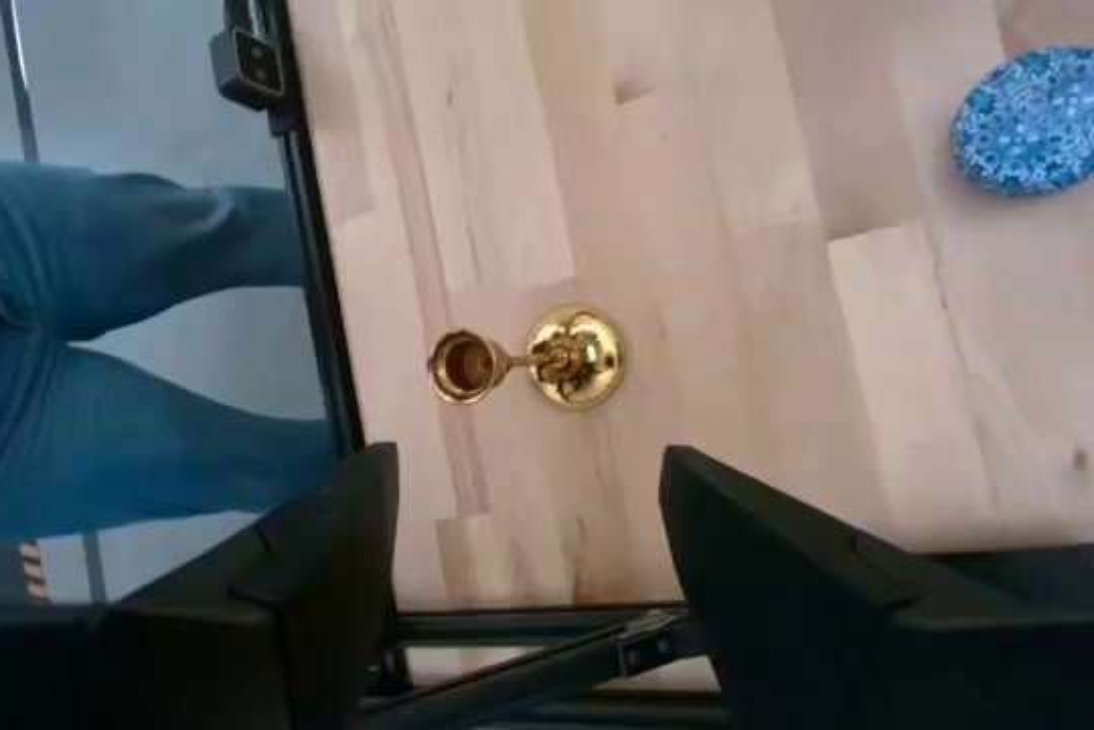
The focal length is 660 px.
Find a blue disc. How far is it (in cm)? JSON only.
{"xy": [1038, 134], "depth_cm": 28.5}
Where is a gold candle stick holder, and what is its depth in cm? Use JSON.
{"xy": [570, 361], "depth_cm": 42.0}
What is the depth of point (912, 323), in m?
0.343
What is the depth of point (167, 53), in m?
1.747
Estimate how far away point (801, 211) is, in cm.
36.5
